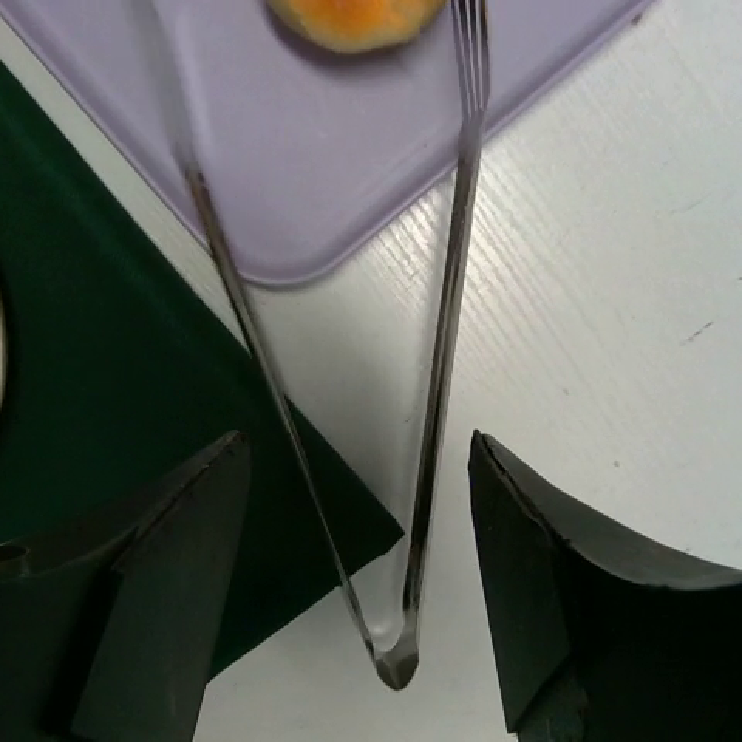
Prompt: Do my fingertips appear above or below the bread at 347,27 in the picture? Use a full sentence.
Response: In the picture, the fingertips are below the bread at 347,27.

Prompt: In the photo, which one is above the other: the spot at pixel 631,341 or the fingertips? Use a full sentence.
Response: The spot at pixel 631,341 appears above the fingertips in the photo.

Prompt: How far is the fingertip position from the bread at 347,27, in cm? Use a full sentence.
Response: The bread at 347,27 is located 13.8cm from the end effector's fingertips.

